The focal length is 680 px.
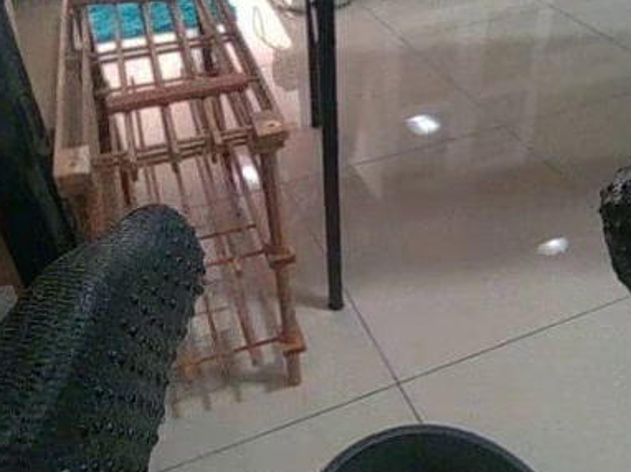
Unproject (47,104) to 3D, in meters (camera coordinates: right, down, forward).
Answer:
(-0.322, -0.158, 0.816)

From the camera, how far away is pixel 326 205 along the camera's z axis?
0.951 meters

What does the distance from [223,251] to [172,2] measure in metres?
0.414

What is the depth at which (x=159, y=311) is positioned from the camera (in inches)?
3.56

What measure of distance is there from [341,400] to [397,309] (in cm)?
18.8

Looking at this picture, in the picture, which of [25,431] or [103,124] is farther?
[103,124]

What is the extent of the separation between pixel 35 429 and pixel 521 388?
97.6 centimetres

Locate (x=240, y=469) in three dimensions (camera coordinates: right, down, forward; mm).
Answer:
(-95, 299, 896)

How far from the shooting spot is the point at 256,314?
107.3 cm

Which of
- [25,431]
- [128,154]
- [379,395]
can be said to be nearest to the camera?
[25,431]

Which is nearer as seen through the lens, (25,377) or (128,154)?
(25,377)

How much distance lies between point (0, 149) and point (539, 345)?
0.772 meters

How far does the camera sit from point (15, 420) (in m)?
0.062

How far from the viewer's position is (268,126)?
0.701 metres

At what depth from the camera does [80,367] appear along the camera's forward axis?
0.068m

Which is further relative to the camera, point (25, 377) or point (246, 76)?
point (246, 76)

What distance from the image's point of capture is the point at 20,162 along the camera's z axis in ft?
2.166

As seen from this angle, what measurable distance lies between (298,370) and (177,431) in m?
0.179

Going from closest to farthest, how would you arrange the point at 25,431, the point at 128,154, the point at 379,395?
1. the point at 25,431
2. the point at 128,154
3. the point at 379,395

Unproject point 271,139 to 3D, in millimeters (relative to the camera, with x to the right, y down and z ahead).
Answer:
(-45, -100, 699)

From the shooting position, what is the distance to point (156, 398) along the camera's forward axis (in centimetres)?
9.1

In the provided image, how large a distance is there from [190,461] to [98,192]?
0.401 meters

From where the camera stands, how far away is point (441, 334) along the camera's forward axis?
1.040 meters
